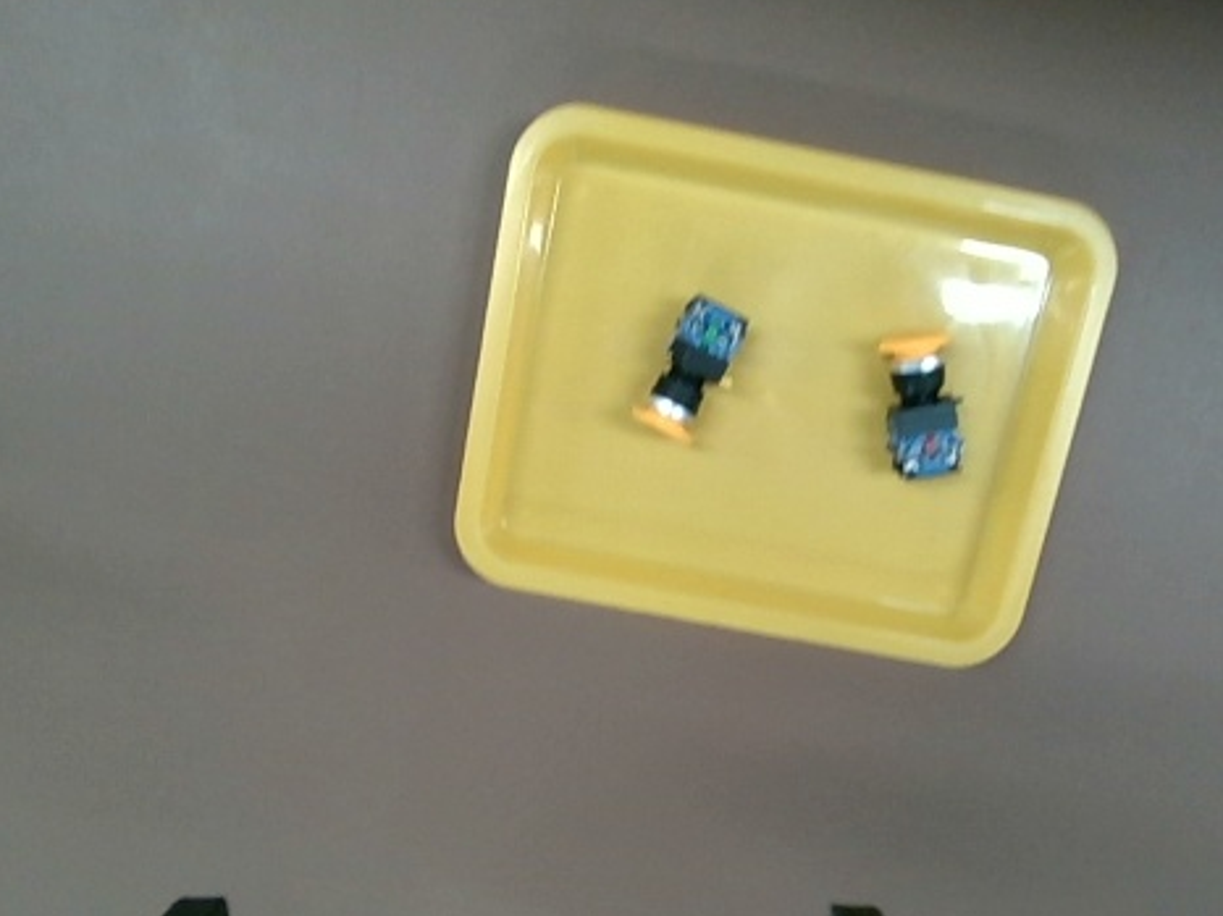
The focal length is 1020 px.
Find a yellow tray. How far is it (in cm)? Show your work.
Location: (775, 526)
Endpoints: (483, 333), (1065, 446)
Apparent size = √((1065 − 483)² + (446 − 333)²) = 593 px
Actual size ≈ 33.3 cm
Distance from the camera = focal length × actual size / apparent size = 1020 × 33.3 / 593 = 57.3 cm
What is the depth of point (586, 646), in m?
0.621
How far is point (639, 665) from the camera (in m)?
0.623
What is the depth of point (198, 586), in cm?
61.6
